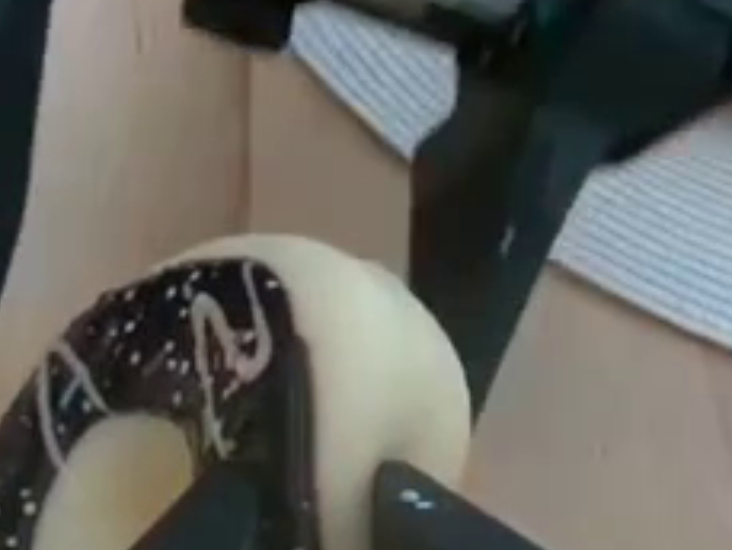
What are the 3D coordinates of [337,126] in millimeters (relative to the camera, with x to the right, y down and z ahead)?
(-9, -40, 284)

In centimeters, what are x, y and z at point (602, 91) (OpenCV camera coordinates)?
(3.9, -3.1, 18.7)

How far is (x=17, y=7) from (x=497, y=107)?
92 millimetres

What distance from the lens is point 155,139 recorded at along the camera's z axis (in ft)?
0.855

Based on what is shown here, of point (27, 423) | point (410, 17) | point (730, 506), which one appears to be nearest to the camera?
point (27, 423)

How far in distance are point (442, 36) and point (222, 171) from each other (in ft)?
0.251

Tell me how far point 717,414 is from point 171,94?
6.15 inches

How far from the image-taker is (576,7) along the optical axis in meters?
0.188

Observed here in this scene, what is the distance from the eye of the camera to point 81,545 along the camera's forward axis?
122mm

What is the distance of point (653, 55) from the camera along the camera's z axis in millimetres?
187

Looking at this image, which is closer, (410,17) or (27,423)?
(27,423)

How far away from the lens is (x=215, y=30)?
0.673 feet

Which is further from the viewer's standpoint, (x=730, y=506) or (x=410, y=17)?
(x=730, y=506)

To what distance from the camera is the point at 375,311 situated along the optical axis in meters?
0.119

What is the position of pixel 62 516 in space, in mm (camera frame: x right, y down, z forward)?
(-39, 30, 127)

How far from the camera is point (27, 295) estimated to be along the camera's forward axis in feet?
0.715

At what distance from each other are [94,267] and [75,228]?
12mm

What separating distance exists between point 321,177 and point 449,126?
5.9 cm

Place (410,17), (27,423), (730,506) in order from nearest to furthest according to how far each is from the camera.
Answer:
(27,423)
(410,17)
(730,506)

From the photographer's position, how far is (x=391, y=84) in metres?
0.299

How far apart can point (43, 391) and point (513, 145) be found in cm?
9.1

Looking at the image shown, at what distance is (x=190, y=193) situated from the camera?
0.252 m
